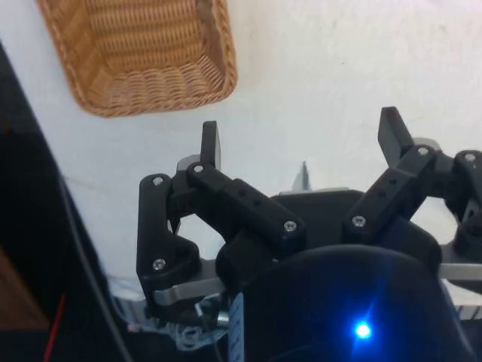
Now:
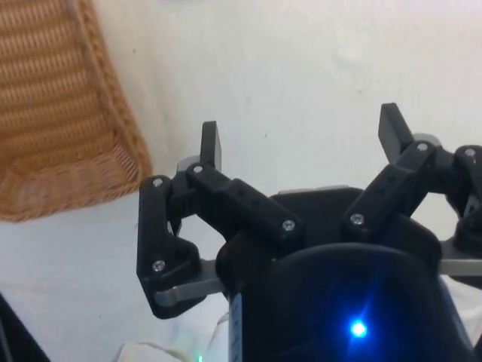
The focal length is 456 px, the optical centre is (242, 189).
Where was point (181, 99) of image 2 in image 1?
[270, 16]
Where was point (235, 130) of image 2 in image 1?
[315, 53]
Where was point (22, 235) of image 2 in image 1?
[100, 135]
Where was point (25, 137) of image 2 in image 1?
[122, 37]
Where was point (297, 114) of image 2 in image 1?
[379, 44]
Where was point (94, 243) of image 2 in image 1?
[163, 152]
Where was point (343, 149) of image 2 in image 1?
[414, 86]
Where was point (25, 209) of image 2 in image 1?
[116, 106]
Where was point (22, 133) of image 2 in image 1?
[120, 33]
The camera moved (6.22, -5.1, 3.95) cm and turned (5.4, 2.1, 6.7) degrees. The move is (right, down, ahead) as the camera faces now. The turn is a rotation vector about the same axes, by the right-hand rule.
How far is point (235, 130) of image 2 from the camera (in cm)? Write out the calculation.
In image 1: (315, 53)
Lens distortion: small
With the camera's turn undone = (315, 53) rotated by (-5.4, -2.1, -6.7) degrees = (283, 93)
Shift in x = 283 - 235 = 48 px
Pixels from centre = 283 - 242 = 41 px
Depth = (focal length * move right - pixels from centre * move ahead) / shift = (456 * 6.22 - 41 * 3.95) / 48 = (2836.32 - 161.95) / 48 = 2674.37 / 48 = 55.7 cm
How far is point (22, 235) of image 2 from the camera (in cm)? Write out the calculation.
In image 1: (100, 135)
Lens distortion: small
With the camera's turn undone = (100, 135) rotated by (-5.4, -2.1, -6.7) degrees = (79, 196)
Shift in x = 79 - 22 = 57 px
Pixels from centre = 79 - 242 = -163 px
Depth = (focal length * move right - pixels from centre * move ahead) / shift = (456 * 6.22 - (-163) * 3.95) / 57 = (2836.32 - (-643.85)) / 57 = 3480.17 / 57 = 61.1 cm
